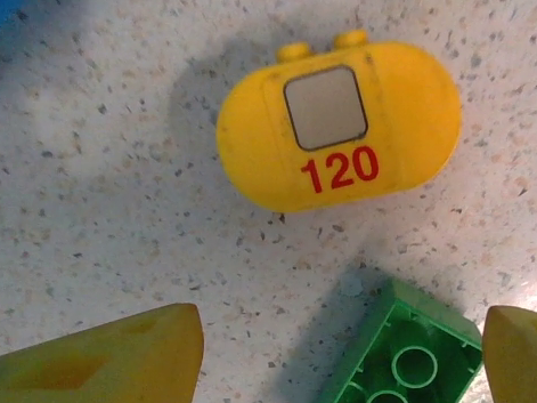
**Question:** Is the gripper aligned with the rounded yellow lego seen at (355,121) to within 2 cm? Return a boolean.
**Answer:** False

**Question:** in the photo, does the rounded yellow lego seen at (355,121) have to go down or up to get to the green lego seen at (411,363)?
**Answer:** Down.

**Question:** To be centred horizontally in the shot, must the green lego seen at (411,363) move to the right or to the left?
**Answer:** Left.

